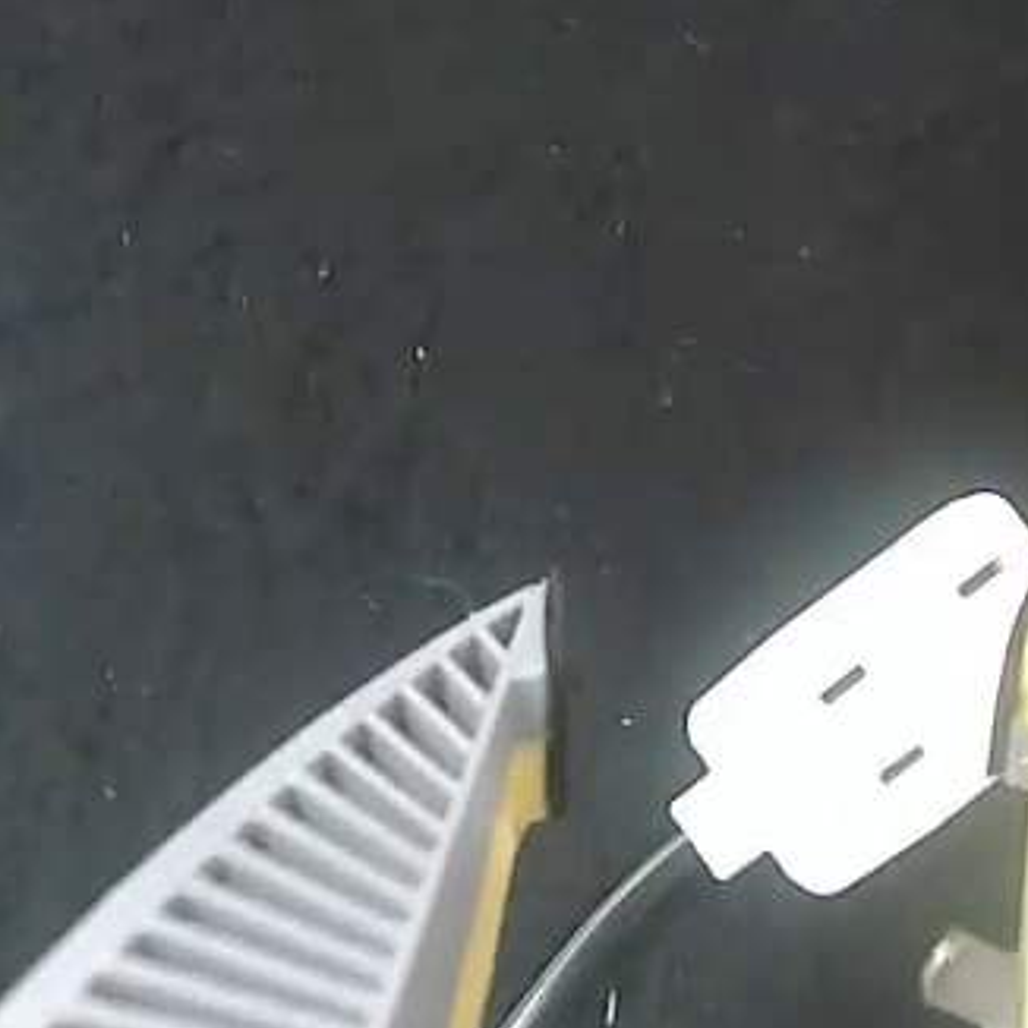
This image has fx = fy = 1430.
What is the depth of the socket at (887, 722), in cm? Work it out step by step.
True span ≈ 3.1 cm
Endpoints: (804, 613), (955, 811)
Span in pixels = √((955 - 804)² + (811 - 613)²) = 249 px
Depth = focal length · true span / span in pixels = 1430 · 3.1 / 249 = 17.8 cm
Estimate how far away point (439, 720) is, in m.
0.106
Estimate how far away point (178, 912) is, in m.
0.088
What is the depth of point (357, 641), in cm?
19.0
